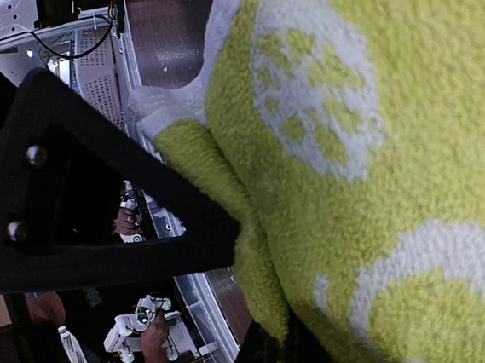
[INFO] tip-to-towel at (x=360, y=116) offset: right by 1.2 cm, then up by 7.6 cm, then back by 1.9 cm
